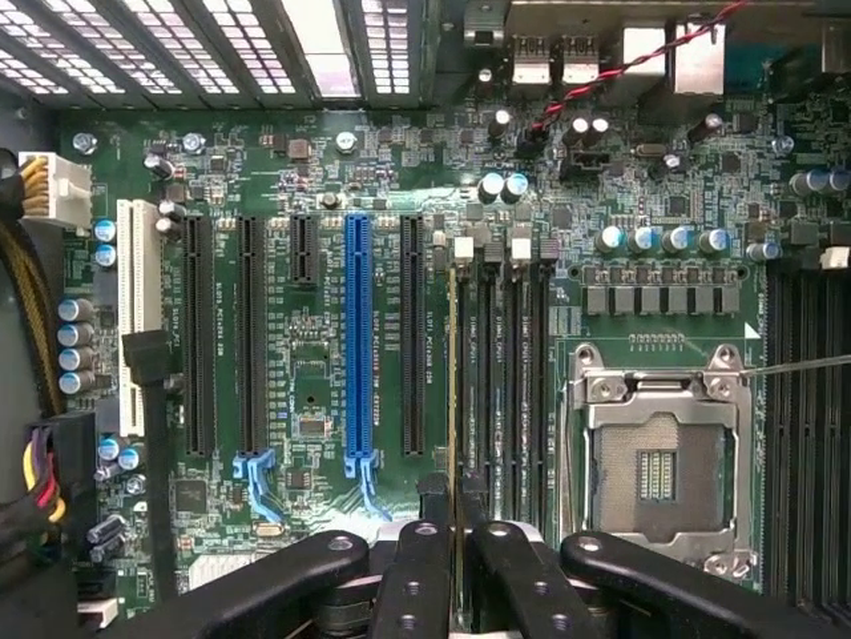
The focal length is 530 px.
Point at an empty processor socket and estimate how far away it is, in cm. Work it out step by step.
Pixel: (652, 465)
Edge pixels: (577, 457), (751, 450)
Size in the image = sqrt((751 - 577)^2 + (457 - 450)^2) = 174 px
Real size ≈ 7.0 cm
Distance = focal length * real size / size in the image = 530 * 7.0 / 174 = 21.3 cm
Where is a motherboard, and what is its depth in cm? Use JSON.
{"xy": [319, 173], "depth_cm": 20.3}
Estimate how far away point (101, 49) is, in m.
0.157
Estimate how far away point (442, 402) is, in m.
0.205
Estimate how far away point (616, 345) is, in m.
0.205
